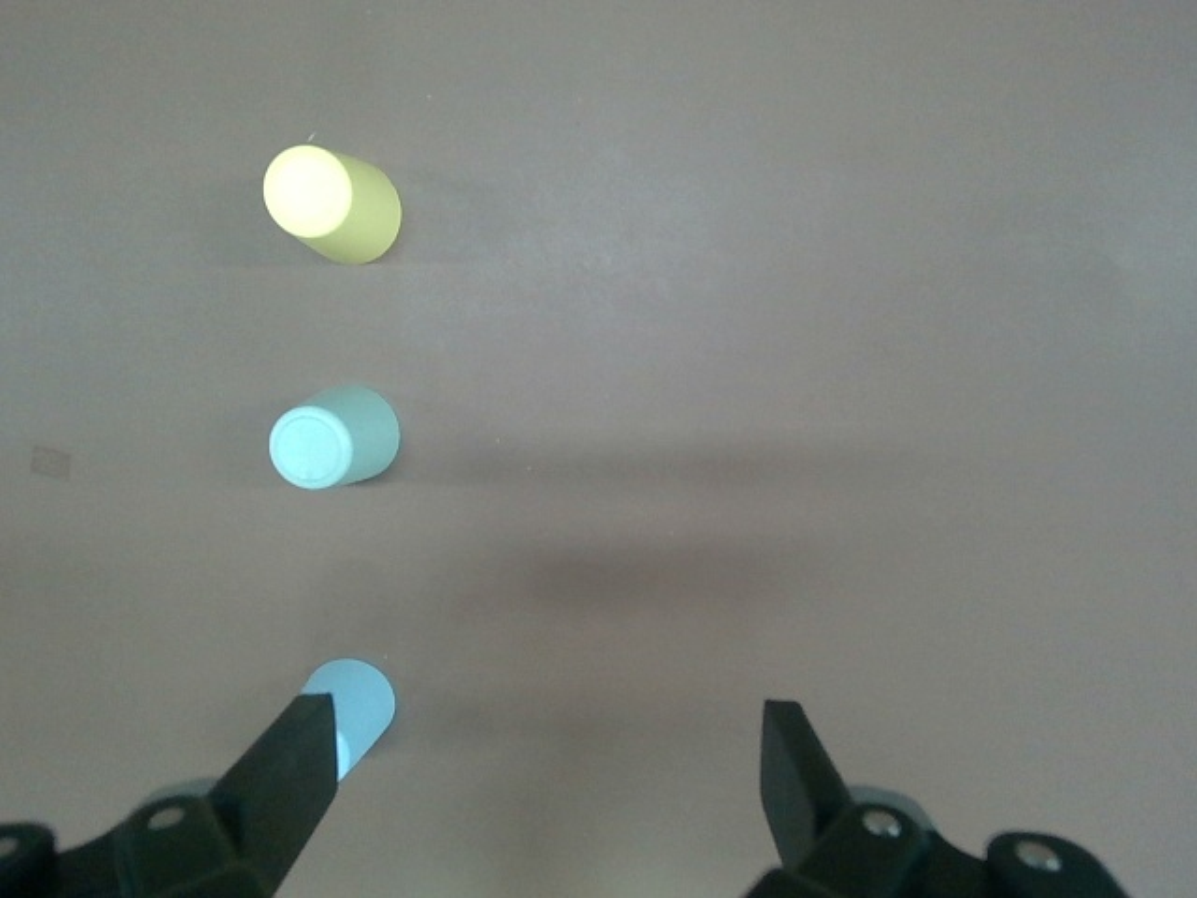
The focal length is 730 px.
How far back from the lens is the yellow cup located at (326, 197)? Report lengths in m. roughly 0.454 m
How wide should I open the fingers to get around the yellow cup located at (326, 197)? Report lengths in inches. roughly 2.6 in
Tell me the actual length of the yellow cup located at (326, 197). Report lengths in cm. roughly 9.8 cm
